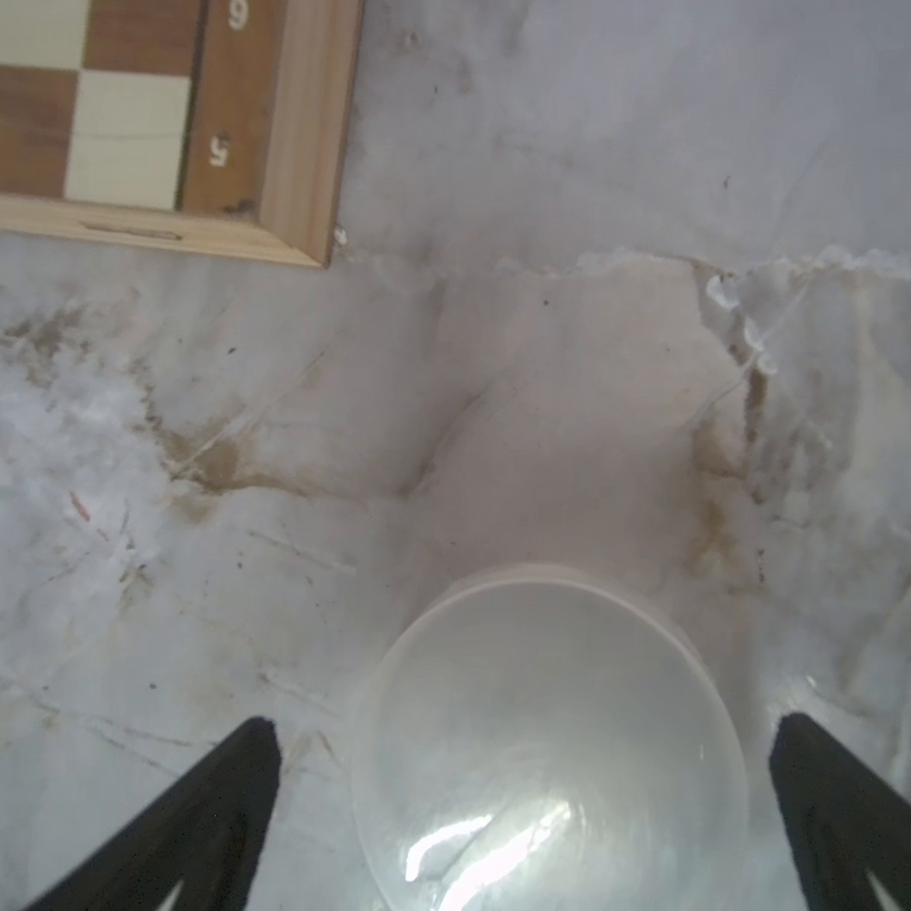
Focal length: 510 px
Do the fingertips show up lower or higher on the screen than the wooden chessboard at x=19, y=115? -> Lower.
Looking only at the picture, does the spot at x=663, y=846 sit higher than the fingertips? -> Nope.
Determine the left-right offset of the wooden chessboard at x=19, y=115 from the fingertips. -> Left by 10.7 cm.
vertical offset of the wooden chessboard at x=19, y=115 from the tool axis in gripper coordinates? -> Up by 9.9 cm.
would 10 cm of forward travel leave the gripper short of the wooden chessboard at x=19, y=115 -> Nope.
